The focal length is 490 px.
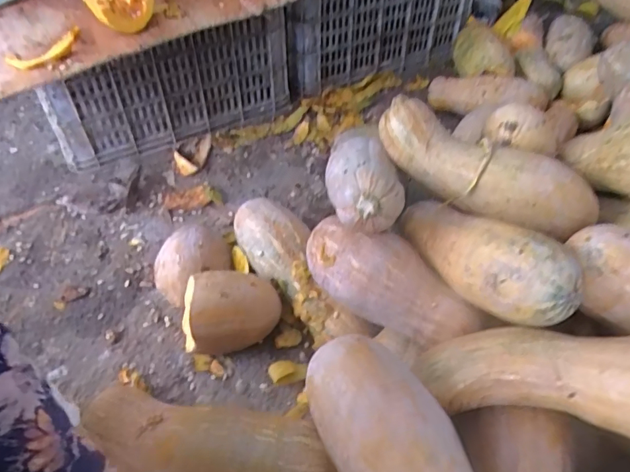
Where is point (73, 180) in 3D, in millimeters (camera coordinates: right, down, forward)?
(-506, -116, 1028)

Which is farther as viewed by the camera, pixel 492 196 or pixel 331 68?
pixel 331 68

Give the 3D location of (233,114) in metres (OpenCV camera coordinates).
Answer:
(-0.184, -0.277, 1.110)

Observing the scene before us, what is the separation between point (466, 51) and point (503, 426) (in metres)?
0.888

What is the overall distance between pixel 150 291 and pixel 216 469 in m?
0.405

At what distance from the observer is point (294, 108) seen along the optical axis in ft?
3.806

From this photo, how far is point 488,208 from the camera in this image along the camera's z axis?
0.699 meters

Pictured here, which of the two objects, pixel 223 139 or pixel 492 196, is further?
pixel 223 139

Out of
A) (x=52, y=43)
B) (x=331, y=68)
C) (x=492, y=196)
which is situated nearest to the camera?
(x=492, y=196)

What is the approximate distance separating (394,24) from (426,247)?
0.697 metres

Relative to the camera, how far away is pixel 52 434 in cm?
38.7

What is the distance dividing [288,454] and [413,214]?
1.241 feet

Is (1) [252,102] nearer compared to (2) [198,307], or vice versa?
(2) [198,307]

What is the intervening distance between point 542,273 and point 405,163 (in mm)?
275

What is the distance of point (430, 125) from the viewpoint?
0.712 m

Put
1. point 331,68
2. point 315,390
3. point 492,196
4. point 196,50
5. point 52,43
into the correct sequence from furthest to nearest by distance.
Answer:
point 331,68
point 196,50
point 52,43
point 492,196
point 315,390

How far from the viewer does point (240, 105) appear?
1.104 m

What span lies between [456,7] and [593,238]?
0.854 metres

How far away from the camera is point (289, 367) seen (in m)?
0.753

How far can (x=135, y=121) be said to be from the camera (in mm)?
1029

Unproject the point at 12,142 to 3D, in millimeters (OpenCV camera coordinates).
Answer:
(-696, -216, 1129)

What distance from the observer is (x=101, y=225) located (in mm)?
960

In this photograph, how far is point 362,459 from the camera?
1.522 feet
